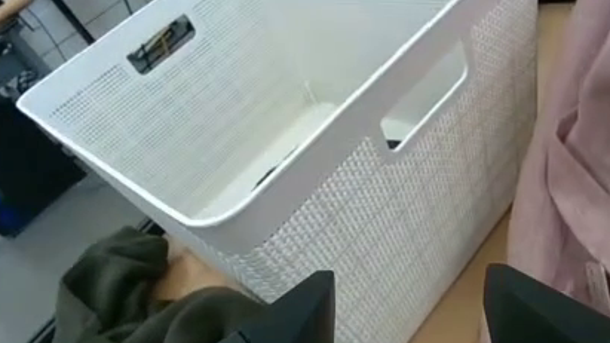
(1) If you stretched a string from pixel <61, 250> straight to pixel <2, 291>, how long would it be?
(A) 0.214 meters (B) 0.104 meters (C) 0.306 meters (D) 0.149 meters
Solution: (C)
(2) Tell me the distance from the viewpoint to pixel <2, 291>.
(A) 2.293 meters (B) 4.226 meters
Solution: (A)
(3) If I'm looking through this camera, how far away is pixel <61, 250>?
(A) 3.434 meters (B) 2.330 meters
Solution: (B)
